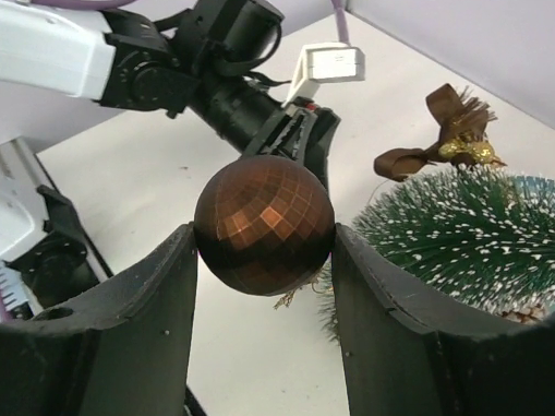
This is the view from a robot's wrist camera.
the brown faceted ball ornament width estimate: 1.8 inches
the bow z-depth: 11.4 inches
